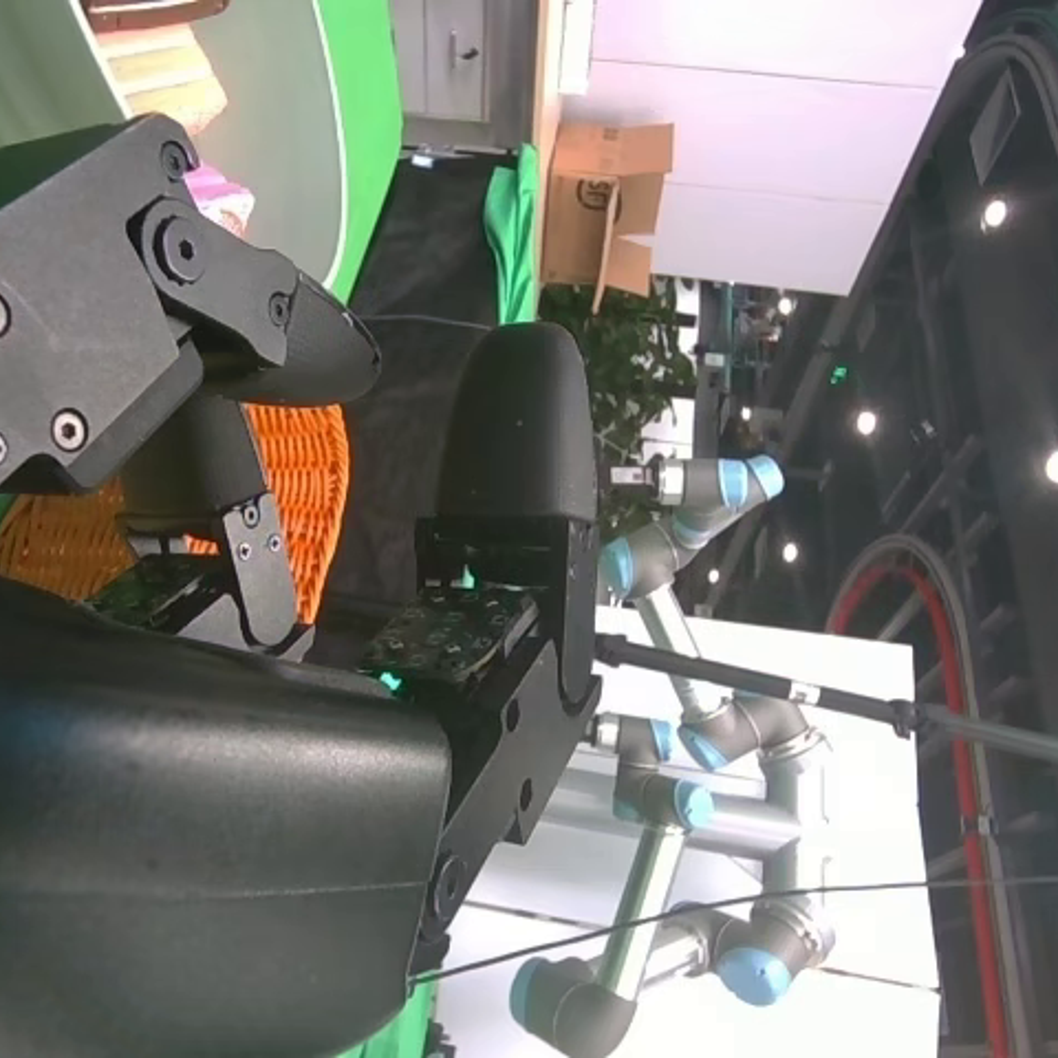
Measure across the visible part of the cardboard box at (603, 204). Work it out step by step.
Actual size ≈ 45.5 cm
Opposite edges: (588, 283), (618, 129)
Size in pixels = √((618 - 588)² + (283 - 129)²) = 157 px
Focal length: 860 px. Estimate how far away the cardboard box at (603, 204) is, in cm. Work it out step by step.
Depth = focal length · actual size / size in pixels = 860 · 45.5 / 157 = 249.2 cm
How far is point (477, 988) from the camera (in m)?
1.863
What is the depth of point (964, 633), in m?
4.898
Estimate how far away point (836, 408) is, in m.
6.132
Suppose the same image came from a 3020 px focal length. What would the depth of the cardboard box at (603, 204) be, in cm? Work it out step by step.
Depth = focal length · actual size / size in pixels = 3020 · 45.5 / 157 = 875.2 cm
